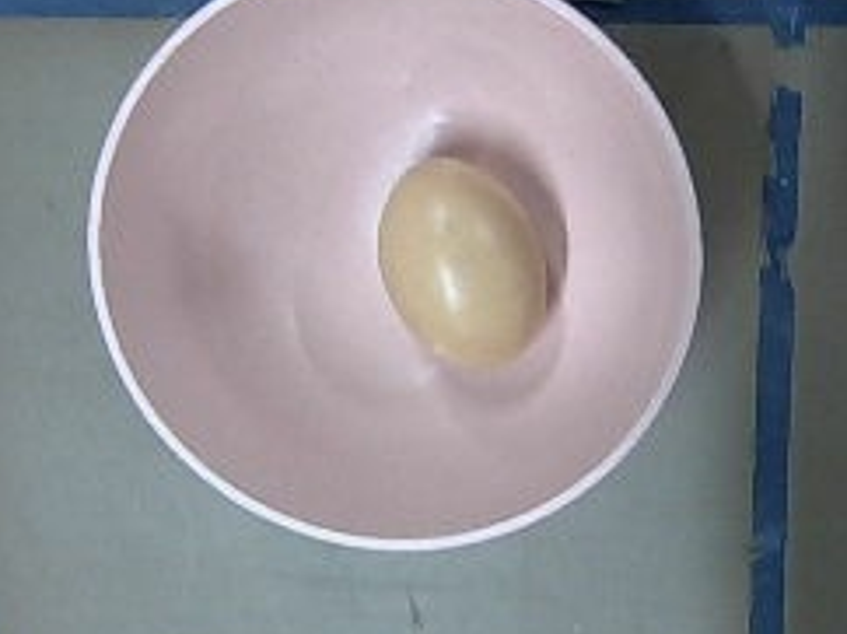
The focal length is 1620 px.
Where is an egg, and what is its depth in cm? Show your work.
Position in the image: (456, 239)
Edge pixels: (462, 162), (462, 362)
Span in the image = 362 − 162 = 200 px
Real span ≈ 5.3 cm
Distance from the camera = focal length × real span ÷ span in the image = 1620 × 5.3 ÷ 200 = 42.9 cm
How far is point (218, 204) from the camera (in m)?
0.44
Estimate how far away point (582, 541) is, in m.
0.48
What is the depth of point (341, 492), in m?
0.42
